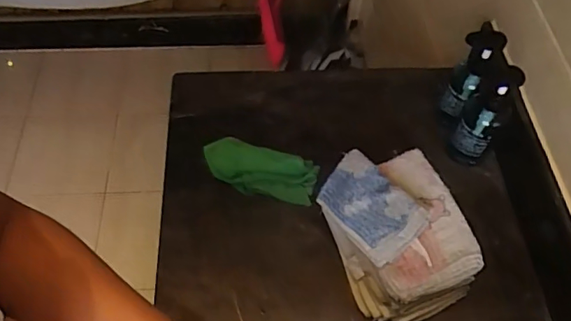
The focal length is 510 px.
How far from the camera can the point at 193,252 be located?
678 mm

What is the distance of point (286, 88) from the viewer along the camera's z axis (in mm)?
831

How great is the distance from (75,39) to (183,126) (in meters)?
1.340

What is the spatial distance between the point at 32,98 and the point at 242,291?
149.3 cm

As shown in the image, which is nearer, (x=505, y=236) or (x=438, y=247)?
(x=438, y=247)

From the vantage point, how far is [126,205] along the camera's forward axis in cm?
151.8

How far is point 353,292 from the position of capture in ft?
2.132

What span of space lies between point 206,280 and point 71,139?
119.5cm

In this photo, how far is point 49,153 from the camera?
165.2 centimetres

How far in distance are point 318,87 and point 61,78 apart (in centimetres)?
132.1

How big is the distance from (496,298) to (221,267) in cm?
38.3

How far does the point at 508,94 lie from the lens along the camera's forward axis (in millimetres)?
675

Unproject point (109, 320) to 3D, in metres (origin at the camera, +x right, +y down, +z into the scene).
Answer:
(-0.131, 0.119, 0.374)

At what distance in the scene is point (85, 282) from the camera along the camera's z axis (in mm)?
382

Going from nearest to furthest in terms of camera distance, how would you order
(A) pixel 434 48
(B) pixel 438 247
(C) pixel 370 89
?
(B) pixel 438 247 < (C) pixel 370 89 < (A) pixel 434 48

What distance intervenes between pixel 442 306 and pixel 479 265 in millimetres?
87

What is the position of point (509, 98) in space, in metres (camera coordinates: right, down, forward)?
(0.298, -0.082, 0.684)

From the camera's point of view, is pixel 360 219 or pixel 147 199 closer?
pixel 360 219

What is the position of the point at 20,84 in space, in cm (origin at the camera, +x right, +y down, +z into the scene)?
(-97.2, -27.7, 182.9)

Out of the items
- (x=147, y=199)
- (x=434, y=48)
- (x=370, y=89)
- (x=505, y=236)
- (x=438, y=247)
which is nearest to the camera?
(x=438, y=247)

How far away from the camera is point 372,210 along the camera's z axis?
23.83 inches

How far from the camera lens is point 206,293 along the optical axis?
0.659 m

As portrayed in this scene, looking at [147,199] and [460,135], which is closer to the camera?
[460,135]
